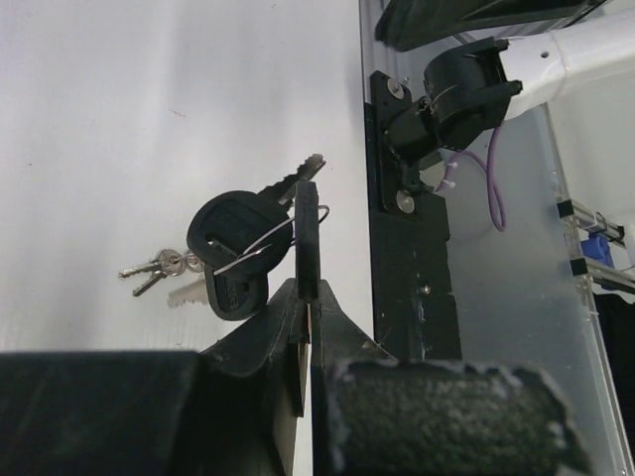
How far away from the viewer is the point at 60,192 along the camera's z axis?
0.25 m

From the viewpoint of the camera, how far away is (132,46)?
31.3cm

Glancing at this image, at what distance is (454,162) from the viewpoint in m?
0.56

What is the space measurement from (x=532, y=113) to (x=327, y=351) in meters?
0.92

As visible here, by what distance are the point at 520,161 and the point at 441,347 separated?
1.485ft

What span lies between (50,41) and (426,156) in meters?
0.38

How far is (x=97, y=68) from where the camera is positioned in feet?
0.95

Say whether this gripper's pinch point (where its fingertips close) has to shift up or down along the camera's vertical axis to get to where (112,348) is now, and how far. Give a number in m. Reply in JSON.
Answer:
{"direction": "down", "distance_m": 0.053}

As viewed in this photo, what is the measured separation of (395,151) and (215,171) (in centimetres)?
22.6

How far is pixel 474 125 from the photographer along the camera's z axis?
0.38m

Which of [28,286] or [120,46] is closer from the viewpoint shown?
[28,286]

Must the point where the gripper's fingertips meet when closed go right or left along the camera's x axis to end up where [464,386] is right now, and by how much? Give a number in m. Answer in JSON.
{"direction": "right", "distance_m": 0.016}

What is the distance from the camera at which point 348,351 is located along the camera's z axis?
78 mm

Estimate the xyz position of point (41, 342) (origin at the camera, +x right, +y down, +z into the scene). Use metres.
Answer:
(-0.166, 0.060, 0.227)

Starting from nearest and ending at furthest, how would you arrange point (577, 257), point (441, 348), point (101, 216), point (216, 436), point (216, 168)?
point (216, 436)
point (101, 216)
point (216, 168)
point (441, 348)
point (577, 257)

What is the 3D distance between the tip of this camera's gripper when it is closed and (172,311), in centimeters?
16.7

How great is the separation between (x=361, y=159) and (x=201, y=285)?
0.24 metres

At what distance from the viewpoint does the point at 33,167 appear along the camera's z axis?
9.77 inches

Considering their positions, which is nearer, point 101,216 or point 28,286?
point 28,286

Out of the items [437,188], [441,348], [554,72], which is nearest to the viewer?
[554,72]

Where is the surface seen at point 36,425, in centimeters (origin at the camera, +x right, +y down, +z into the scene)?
(-2.2, 1.4, 3.0)

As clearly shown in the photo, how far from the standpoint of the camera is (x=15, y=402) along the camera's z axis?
31 millimetres

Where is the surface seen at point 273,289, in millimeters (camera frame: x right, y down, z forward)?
(-41, 40, 332)

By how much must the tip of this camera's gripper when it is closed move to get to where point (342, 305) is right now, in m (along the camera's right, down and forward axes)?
(0.025, 0.045, 0.223)

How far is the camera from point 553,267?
2.222ft

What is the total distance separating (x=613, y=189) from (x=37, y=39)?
3.688 feet

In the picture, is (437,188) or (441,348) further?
(437,188)
